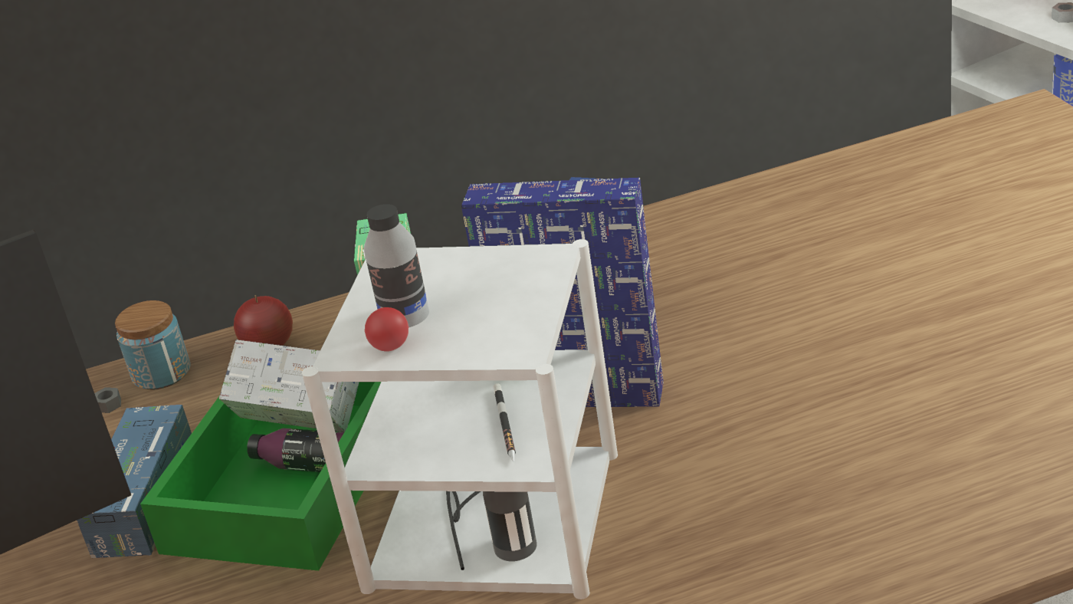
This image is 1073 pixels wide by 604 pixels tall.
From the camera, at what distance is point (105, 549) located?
174.1 cm

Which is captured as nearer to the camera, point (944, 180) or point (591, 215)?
point (591, 215)

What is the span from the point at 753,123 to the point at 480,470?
4.000 ft

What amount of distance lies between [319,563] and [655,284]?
2.090 feet

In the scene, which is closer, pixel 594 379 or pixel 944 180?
pixel 594 379

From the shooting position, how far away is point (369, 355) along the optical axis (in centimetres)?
150.0

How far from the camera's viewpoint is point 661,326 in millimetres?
1985

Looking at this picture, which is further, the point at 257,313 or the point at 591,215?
the point at 257,313

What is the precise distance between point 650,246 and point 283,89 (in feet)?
1.982

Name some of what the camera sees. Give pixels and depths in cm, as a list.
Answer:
- nut (108,399): 198.8 cm

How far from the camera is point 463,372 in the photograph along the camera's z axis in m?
1.459

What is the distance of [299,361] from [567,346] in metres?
0.314

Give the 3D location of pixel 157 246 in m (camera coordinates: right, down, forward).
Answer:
(-0.579, -0.085, 2.349)

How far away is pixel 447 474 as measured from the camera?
1.548 meters

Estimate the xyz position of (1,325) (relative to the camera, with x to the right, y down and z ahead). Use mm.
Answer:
(-505, 22, 1449)

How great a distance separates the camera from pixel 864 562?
1575 millimetres

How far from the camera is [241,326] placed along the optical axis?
79.71 inches

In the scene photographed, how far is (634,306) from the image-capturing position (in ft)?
5.796
